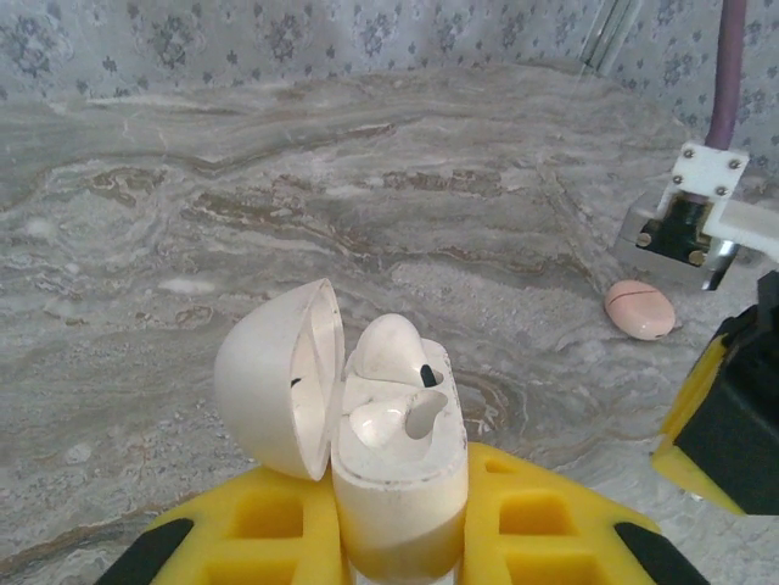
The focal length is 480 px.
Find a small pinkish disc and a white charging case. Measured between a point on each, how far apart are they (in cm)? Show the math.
Small pinkish disc: pixel (640, 310), depth ≈ 34.0 cm
White charging case: pixel (402, 475), depth ≈ 6.2 cm
Gap across the image ≈ 17.5 cm
Depth gap = 34.0 - 6.2 = 27.8 cm
Total distance = √(gap across the image² + depth gap²) = √(17.5² + 27.8²) = 32.8 cm
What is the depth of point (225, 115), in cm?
45.0
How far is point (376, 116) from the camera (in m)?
0.500
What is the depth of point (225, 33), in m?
0.479
